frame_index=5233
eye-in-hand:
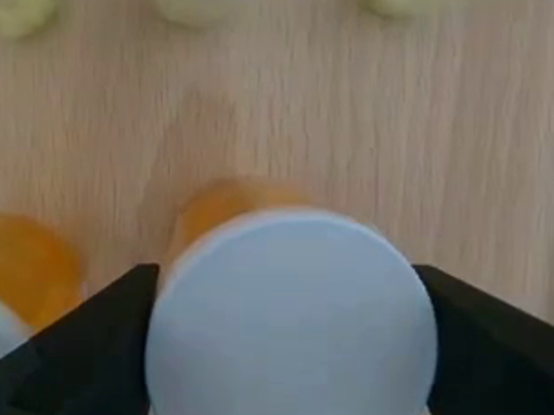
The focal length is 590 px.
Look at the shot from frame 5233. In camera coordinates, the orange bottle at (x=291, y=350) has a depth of 9.2 centimeters.
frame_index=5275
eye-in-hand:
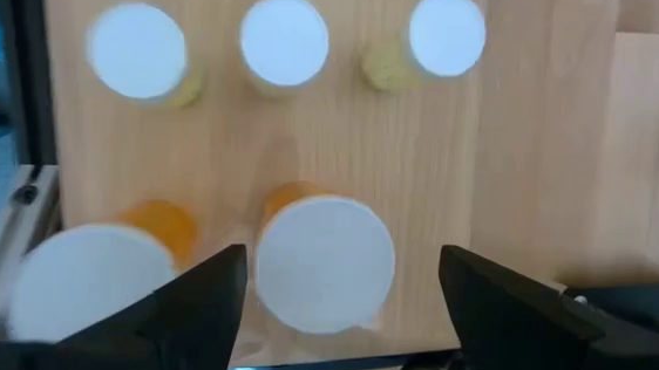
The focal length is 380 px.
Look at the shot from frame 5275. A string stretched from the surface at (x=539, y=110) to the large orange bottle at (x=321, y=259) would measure 20.4 centimeters.
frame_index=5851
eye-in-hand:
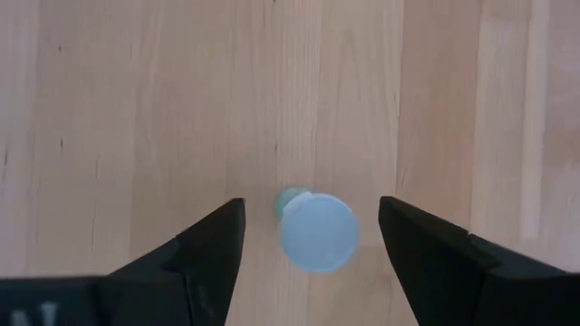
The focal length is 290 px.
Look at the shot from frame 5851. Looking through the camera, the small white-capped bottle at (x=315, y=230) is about 9.8 centimeters away.
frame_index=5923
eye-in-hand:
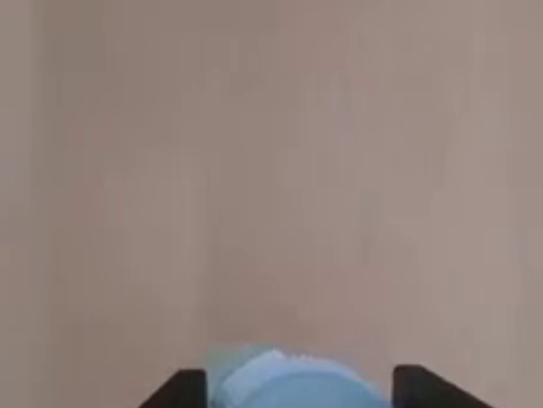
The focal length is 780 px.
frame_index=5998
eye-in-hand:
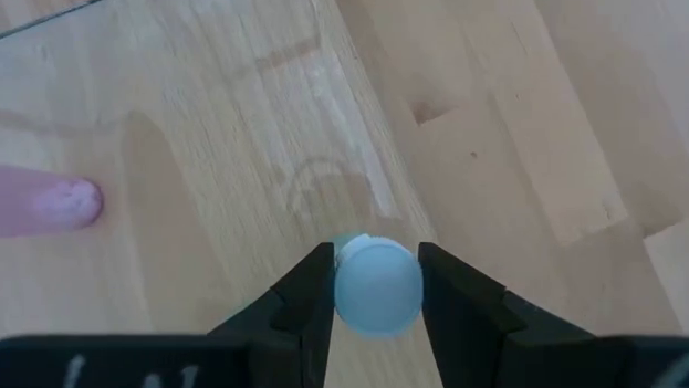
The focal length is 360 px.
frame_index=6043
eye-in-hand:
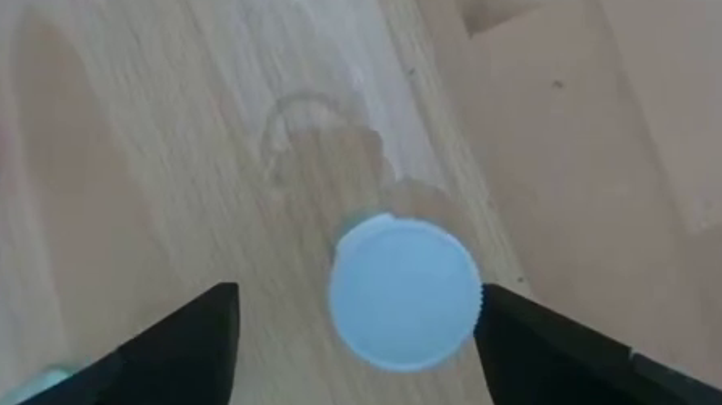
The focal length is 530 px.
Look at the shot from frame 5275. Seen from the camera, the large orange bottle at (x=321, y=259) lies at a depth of 12.0 centimeters.
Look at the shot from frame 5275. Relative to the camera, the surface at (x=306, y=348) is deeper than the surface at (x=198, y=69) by 3.6 centimeters.
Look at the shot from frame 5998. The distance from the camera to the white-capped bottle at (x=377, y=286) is 9.6 centimeters.
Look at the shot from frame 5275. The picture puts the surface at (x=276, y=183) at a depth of 18.0 centimeters.
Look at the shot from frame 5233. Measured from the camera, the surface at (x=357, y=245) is 9.2 centimeters away.
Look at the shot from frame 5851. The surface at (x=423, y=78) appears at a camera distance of 16.8 centimeters.
